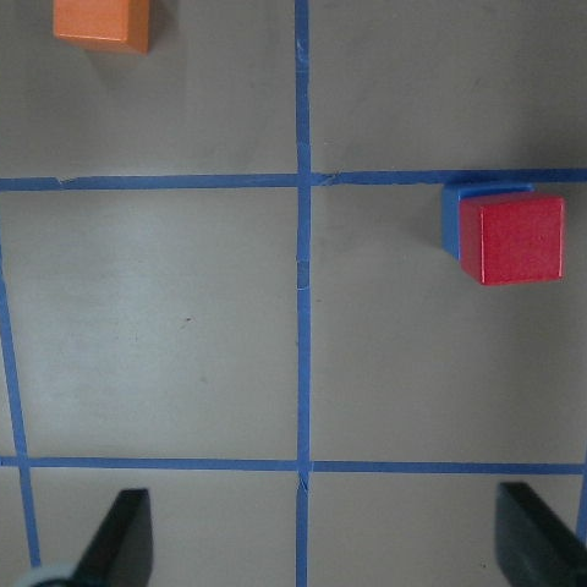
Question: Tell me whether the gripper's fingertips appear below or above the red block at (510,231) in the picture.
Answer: below

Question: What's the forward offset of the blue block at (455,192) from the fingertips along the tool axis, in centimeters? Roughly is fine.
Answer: 23

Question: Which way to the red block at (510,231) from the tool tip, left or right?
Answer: right

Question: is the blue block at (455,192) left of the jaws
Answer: nope

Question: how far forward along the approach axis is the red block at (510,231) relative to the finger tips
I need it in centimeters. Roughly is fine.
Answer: 18

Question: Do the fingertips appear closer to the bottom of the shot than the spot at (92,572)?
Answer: nope

